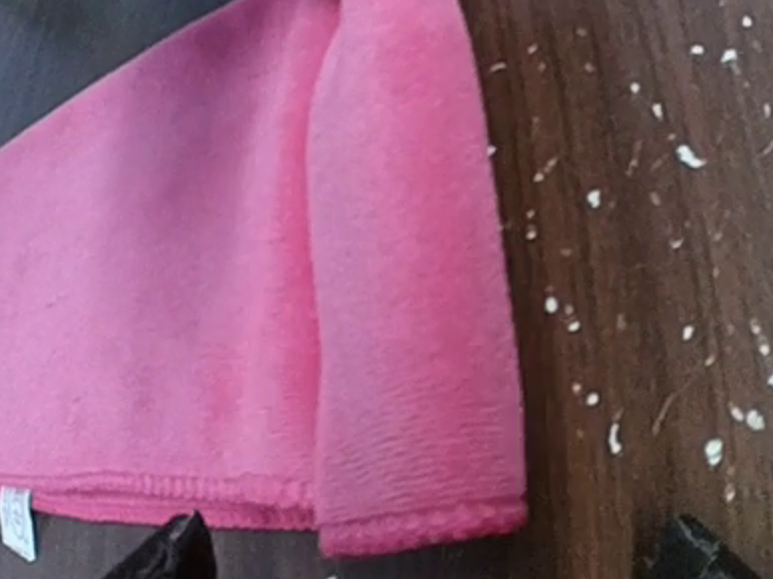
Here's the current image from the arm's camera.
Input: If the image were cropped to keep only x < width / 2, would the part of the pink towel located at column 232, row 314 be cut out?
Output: no
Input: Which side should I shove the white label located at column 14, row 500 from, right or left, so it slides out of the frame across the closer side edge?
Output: right
